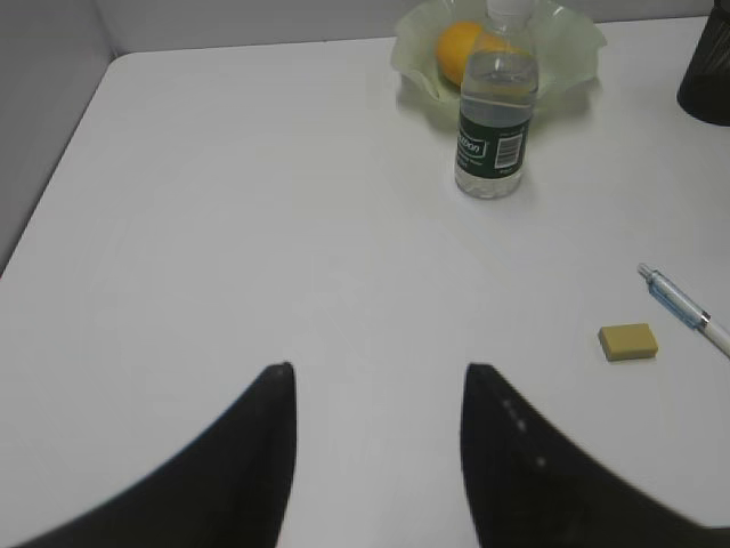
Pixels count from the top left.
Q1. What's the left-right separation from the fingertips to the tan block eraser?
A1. Around 174 millimetres right.

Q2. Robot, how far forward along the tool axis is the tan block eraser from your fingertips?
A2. 238 millimetres forward.

